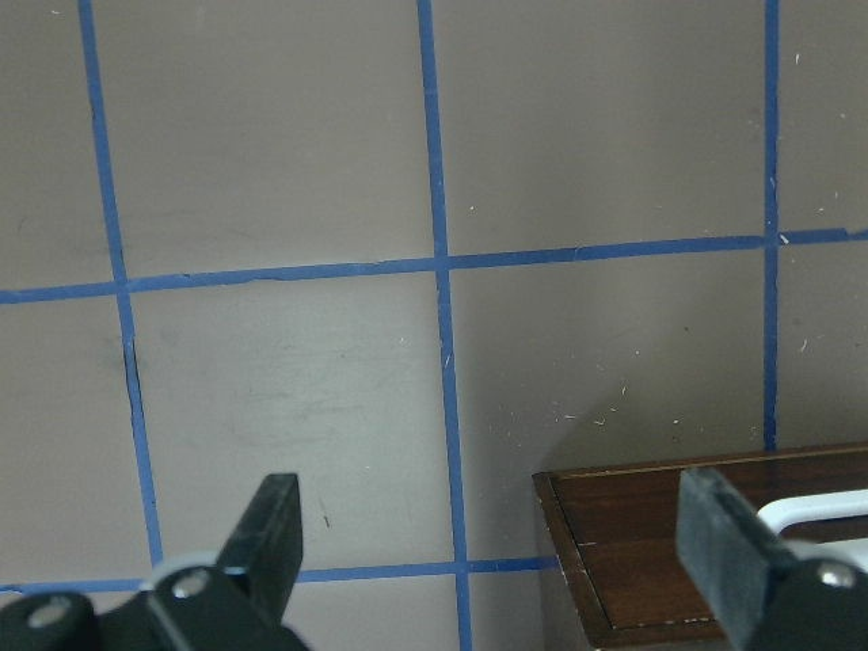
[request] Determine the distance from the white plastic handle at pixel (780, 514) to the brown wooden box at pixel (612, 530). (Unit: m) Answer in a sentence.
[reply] The estimated distance from the brown wooden box at pixel (612, 530) to the white plastic handle at pixel (780, 514) is 0.099 meters.
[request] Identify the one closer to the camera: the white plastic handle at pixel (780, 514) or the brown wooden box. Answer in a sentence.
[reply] Depth-wise, of the white plastic handle at pixel (780, 514) and the brown wooden box, the nearer is the white plastic handle.
